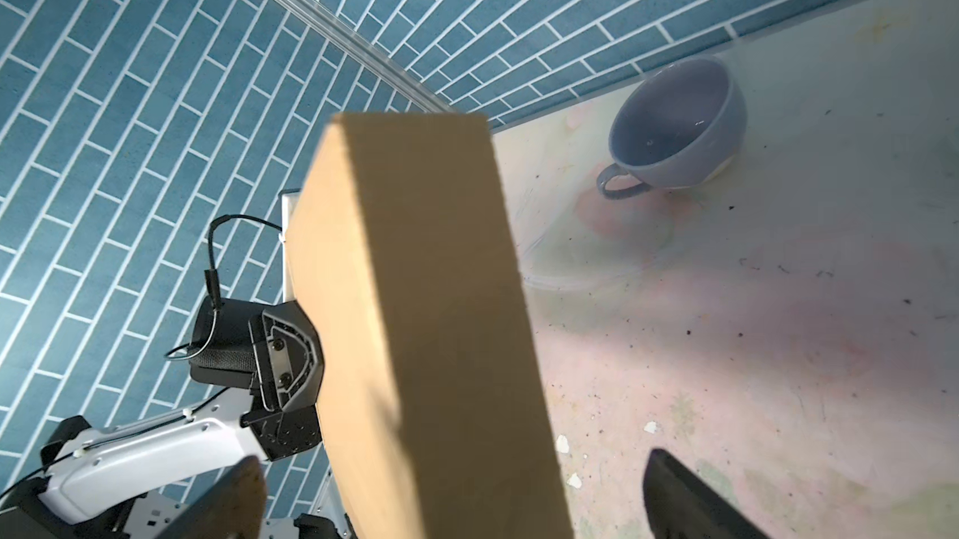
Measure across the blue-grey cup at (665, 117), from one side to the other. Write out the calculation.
Physical span ≈ 12.3 cm
Edges: (657, 72), (679, 187)
Span in the image = √((679 - 657)² + (187 - 72)²) = 117 px
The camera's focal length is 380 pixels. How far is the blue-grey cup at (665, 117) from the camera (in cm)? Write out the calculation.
Depth = focal length · physical span / span in the image = 380 · 12.3 / 117 = 39.9 cm
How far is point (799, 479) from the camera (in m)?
0.258
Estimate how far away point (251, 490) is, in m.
0.087
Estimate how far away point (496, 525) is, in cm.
9.4
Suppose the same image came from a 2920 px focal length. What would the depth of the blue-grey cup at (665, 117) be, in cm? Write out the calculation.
Depth = focal length · physical span / span in the image = 2920 · 12.3 / 117 = 307.0 cm
